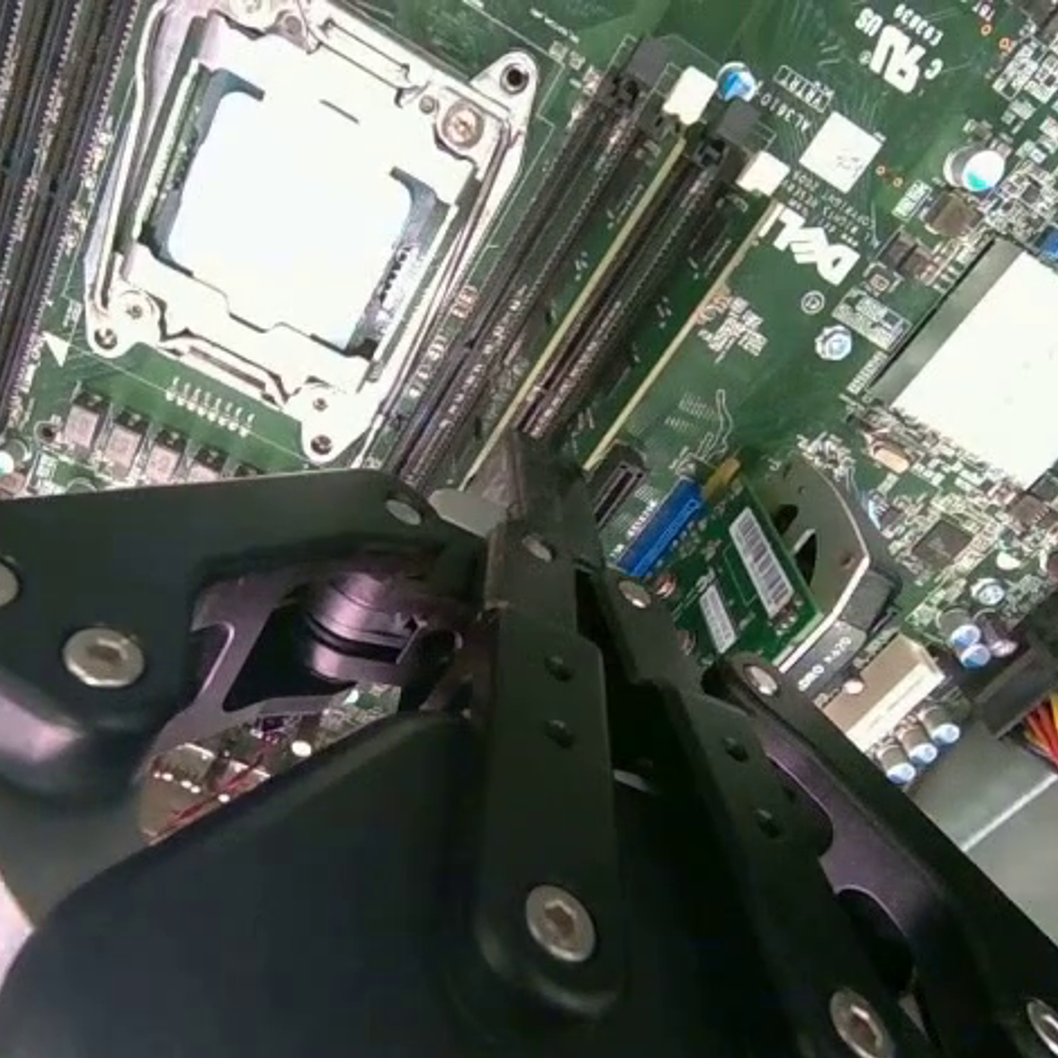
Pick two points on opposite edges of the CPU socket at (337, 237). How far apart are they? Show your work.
Real size ≈ 7.7 cm
Endpoints: (112, 178), (463, 270)
Apparent size = sqrt((463 - 112)^2 + (270 - 178)^2) = 363 px
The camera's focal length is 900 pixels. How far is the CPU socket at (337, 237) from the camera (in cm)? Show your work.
Distance = focal length * real size / apparent size = 900 * 7.7 / 363 = 19.1 cm
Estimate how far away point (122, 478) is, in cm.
22.8
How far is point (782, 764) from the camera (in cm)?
11.5
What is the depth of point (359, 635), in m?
0.115
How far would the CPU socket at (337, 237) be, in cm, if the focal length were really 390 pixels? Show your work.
Distance = focal length * real size / apparent size = 390 * 7.7 / 363 = 8.3 cm
